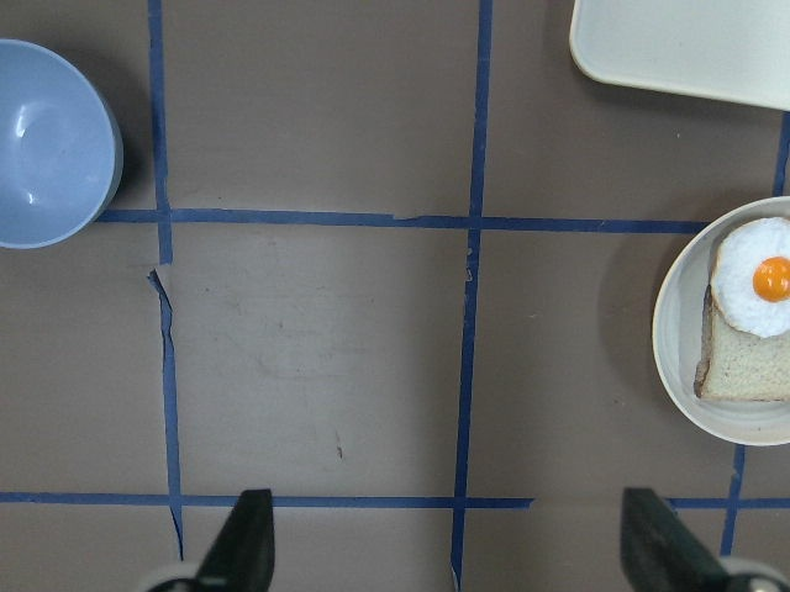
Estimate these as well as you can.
Operator: Need the vertical delta between the gripper's pointing axis and the fried egg @ [749, 278] in end-effector coordinates. I need it in m.
Robot: 0.04 up
Operator: What lateral offset separates the fried egg @ [749, 278] from the gripper's fingertips in m?
Robot: 0.25 to the right
Operator: Forward distance along the gripper's pointing direction, fingertips to the fried egg @ [749, 278] in m? Number only.
Robot: 0.28
